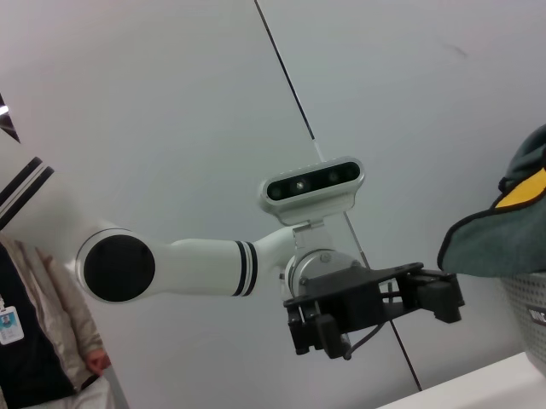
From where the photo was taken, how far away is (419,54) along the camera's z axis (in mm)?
695

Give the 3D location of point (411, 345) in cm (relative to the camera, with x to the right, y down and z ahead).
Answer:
(18.0, 19.0, 70.6)

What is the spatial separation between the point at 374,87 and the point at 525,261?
1.043 ft

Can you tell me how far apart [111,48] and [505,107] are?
1.772ft

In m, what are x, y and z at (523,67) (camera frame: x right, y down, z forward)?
(0.322, -0.182, 0.688)

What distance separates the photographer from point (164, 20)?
71.3 centimetres

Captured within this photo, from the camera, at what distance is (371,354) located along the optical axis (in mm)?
708

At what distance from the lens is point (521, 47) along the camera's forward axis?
68.6 cm

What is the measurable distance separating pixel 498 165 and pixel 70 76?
0.599 metres

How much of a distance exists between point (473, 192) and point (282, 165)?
0.259m

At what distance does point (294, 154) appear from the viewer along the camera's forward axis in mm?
711

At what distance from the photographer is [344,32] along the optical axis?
2.293 feet

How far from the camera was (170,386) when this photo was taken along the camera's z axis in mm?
725

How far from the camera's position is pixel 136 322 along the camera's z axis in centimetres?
72.6

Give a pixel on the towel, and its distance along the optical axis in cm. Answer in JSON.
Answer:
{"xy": [503, 226], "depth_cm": 51.2}
